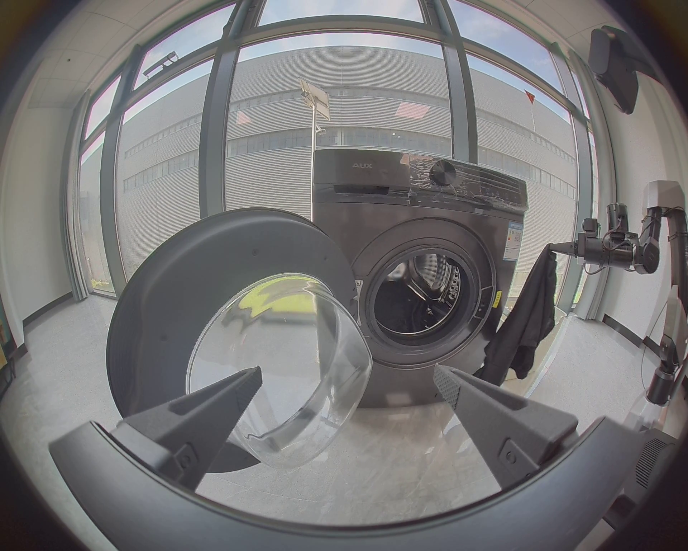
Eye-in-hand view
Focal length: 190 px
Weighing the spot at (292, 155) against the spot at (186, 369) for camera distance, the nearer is the spot at (186, 369).
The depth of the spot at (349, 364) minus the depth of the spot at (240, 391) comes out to 0.251 m.
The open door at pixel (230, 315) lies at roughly 0.190 m from the camera.
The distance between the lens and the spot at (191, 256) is 0.143 m.
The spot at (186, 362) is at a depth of 0.148 m.
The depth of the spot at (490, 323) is 0.494 m.
